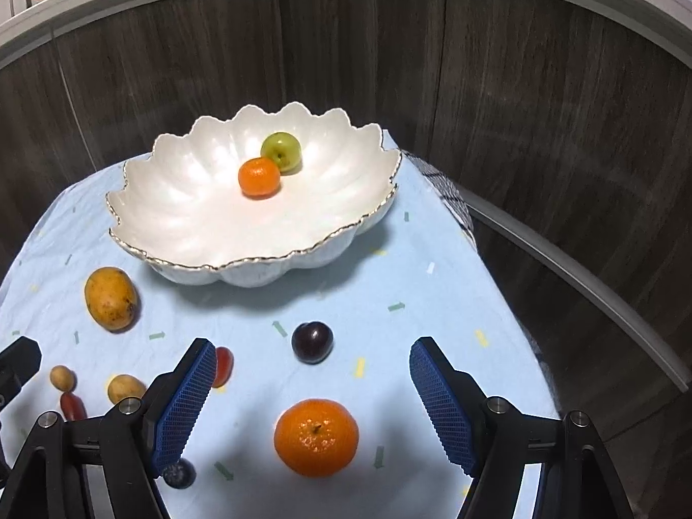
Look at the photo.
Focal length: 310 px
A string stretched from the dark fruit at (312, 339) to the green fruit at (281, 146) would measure 8.9 inches.
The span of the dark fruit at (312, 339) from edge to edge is 1.1 inches.
